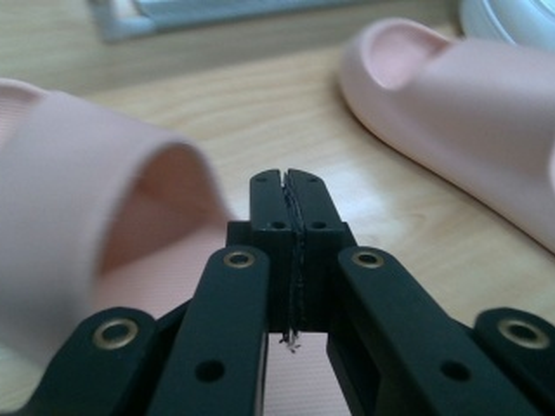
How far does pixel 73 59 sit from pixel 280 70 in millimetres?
141

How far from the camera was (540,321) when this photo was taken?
0.207ft

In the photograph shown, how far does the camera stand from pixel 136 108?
23.3cm

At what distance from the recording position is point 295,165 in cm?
24.1

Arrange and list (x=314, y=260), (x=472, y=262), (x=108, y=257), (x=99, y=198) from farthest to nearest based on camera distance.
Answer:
1. (x=472, y=262)
2. (x=108, y=257)
3. (x=99, y=198)
4. (x=314, y=260)

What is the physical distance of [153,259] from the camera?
192 mm

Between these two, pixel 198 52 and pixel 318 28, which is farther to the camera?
pixel 318 28

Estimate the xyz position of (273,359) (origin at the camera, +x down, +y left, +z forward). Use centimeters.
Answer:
(7.4, 0.2, 18.3)

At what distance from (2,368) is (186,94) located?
0.595 feet

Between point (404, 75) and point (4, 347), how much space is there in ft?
0.950

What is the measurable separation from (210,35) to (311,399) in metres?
0.250

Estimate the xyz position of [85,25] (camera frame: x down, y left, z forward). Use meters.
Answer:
(-0.128, 0.134, 0.255)

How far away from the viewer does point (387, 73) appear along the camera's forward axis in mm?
270

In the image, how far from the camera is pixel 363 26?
32.6cm

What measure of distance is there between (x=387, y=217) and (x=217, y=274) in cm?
18.6

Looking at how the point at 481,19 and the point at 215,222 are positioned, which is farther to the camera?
the point at 481,19

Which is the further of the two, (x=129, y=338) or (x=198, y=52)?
(x=198, y=52)

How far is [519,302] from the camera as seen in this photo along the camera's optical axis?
0.232 m

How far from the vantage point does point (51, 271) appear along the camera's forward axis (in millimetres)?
119

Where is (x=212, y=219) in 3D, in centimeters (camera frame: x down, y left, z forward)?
(0.6, 3.6, 20.7)

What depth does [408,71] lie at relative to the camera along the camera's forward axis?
0.278 meters

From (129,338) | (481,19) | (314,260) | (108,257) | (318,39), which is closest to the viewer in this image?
(129,338)

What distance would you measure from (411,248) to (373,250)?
0.163m
